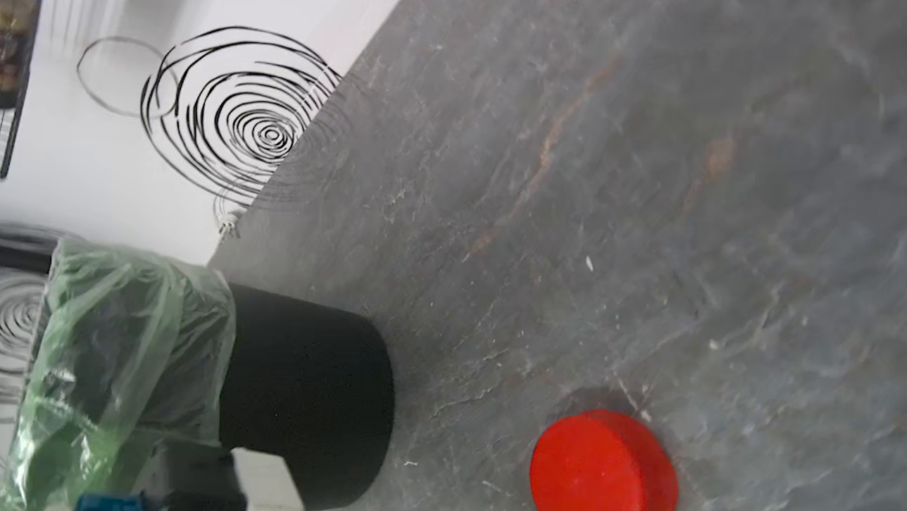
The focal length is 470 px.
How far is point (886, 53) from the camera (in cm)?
20.6
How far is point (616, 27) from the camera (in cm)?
31.2
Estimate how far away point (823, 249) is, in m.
0.21
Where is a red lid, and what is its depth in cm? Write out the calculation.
Pixel: (603, 477)
Endpoints: (530, 482), (676, 486)
Apparent size = √((676 - 530)² + (486 - 482)²) = 146 px
True size ≈ 7.2 cm
Depth = focal length × true size / apparent size = 470 × 7.2 / 146 = 23.2 cm
